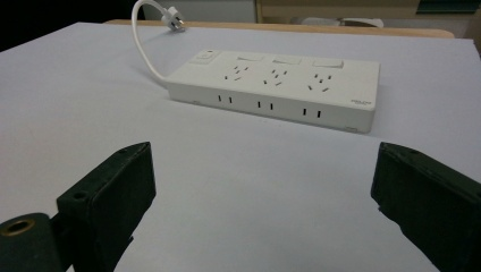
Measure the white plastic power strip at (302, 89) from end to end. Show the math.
Physical span ≈ 20.9 cm
Endpoints: (171, 74), (375, 98)
Span in the image = √((375 − 171)² + (98 − 74)²) = 205 px
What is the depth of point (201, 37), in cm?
43.5
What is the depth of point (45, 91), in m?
0.348
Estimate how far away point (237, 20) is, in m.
1.530
